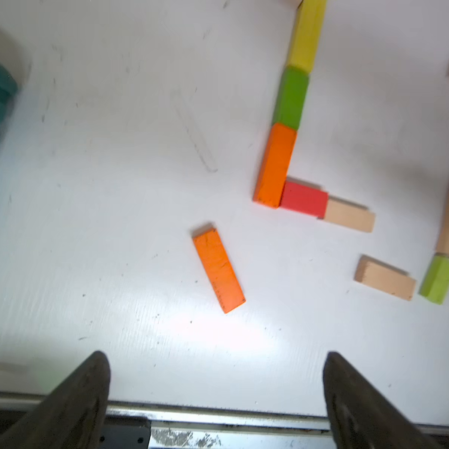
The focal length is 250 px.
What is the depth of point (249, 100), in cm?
28.9
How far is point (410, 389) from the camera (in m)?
0.372
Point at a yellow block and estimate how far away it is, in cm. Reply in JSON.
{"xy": [304, 44], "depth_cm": 29.0}
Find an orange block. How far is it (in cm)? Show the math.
Location: (209, 247)
Opposite edges: (203, 233), (235, 308)
Apparent size = √((235 - 203)² + (308 - 233)²) = 82 px
Real size ≈ 8.9 cm
Distance from the camera = focal length × real size / apparent size = 250 × 8.9 / 82 = 27.1 cm
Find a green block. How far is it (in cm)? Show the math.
Location: (294, 81)
Opposite edges: (285, 125), (297, 68)
Apparent size = √((297 - 285)² + (125 - 68)²) = 58 px
Real size ≈ 6.4 cm
Distance from the camera = focal length × real size / apparent size = 250 × 6.4 / 58 = 27.6 cm
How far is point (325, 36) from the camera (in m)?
0.308
